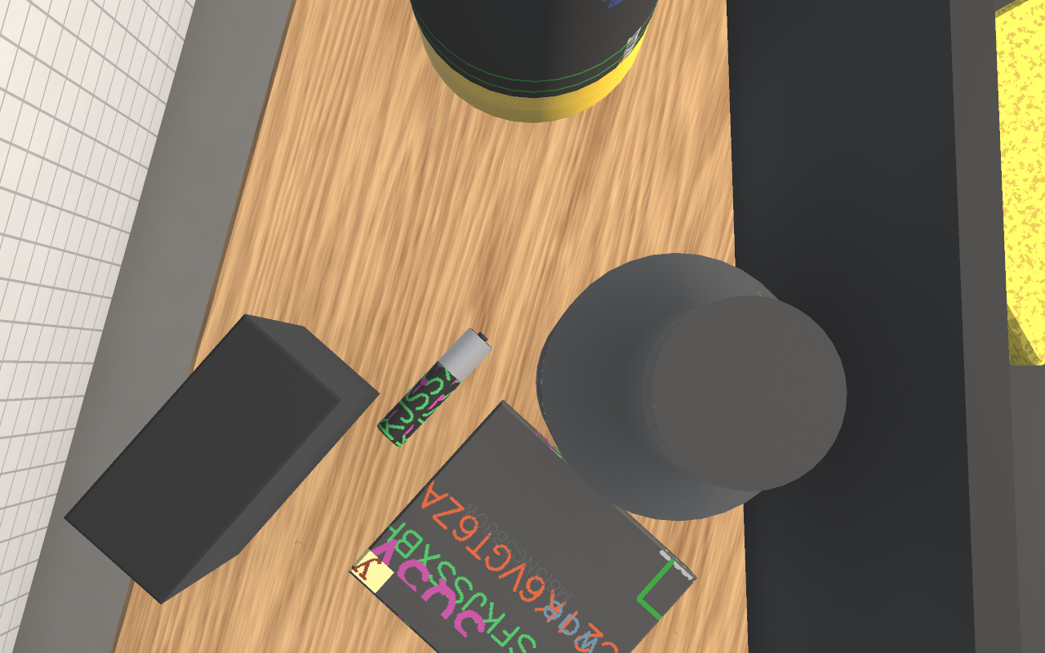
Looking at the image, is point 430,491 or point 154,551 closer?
point 154,551

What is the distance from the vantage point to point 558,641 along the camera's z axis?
0.405 metres

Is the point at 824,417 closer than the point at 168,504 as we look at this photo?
Yes

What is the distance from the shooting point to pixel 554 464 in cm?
40.6

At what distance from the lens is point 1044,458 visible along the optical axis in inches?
16.90

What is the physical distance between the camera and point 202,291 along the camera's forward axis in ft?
4.155

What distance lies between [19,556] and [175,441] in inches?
37.68

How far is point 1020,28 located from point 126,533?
0.300 meters

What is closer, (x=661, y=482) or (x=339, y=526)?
(x=661, y=482)

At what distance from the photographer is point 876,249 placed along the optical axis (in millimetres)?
263

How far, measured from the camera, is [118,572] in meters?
1.257

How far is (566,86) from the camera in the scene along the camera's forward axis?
0.386 meters

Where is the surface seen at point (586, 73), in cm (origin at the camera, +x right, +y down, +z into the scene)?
(1.8, -7.2, 37.8)

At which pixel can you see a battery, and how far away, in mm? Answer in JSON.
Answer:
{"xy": [434, 387], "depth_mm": 422}

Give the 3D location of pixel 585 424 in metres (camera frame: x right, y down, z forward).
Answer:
(0.013, 0.020, 0.274)

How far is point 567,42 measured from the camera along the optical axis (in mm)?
332

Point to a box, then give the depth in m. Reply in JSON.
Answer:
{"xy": [221, 455], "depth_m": 0.337}

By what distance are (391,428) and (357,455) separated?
0.018 metres
